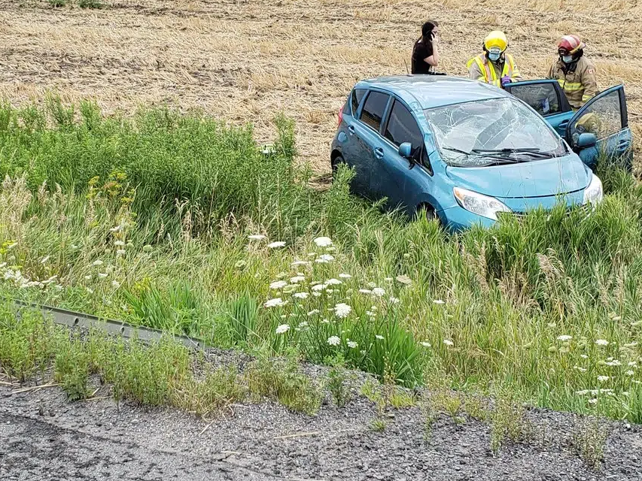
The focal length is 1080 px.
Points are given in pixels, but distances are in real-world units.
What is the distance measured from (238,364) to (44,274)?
215 centimetres

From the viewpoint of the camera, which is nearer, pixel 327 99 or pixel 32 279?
pixel 32 279

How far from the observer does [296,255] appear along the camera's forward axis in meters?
7.09

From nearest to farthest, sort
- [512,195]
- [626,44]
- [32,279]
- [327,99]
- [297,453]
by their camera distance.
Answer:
[297,453]
[32,279]
[512,195]
[327,99]
[626,44]

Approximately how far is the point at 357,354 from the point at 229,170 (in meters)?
4.63

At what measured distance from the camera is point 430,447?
3.80m

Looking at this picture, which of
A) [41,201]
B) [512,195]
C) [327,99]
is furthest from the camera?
[327,99]

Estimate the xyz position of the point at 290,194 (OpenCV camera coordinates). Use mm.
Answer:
(-277, -406, 9480)

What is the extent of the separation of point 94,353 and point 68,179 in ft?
16.2

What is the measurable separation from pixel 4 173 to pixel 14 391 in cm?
512

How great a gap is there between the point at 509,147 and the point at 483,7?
1651 centimetres

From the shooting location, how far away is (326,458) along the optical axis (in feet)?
12.2

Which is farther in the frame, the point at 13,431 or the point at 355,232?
the point at 355,232

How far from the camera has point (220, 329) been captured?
5.04 m

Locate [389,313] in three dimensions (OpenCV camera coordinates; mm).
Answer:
(371, 401, 5970)

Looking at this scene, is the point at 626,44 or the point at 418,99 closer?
the point at 418,99

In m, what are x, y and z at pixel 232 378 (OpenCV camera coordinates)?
(-0.35, 0.54, 4.19)

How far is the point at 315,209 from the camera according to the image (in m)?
9.48

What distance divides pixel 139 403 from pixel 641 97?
14.9 m

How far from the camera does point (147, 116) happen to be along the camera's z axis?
1153 cm

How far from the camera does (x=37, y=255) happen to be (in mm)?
6518

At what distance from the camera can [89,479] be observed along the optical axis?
3.47 metres

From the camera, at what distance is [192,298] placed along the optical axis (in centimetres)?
541
